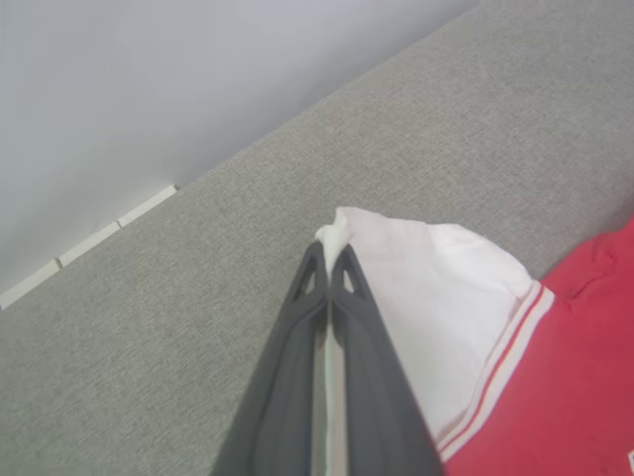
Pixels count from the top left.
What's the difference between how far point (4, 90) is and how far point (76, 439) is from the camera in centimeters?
6.2 cm
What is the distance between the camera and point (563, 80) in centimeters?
24.6 cm
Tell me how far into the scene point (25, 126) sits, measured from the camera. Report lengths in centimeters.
29.1 cm
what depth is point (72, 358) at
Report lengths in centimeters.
21.9 cm
